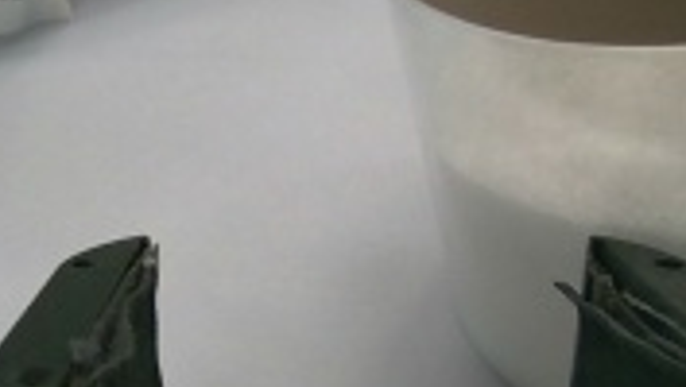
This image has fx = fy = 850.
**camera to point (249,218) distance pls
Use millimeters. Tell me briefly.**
From the lens, point (249,218) is about 200 mm away.

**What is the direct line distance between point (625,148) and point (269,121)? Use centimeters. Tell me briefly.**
distance from point (625,148) to point (269,121) is roughly 13.5 cm

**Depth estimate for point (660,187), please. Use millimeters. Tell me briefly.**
In this image, the depth of point (660,187) is roughly 99 mm.

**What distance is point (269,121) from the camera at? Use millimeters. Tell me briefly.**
Point (269,121) appears at a camera distance of 227 mm.

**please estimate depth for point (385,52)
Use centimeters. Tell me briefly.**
The distance from the camera to point (385,52) is 23.9 cm.

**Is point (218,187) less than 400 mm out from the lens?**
yes

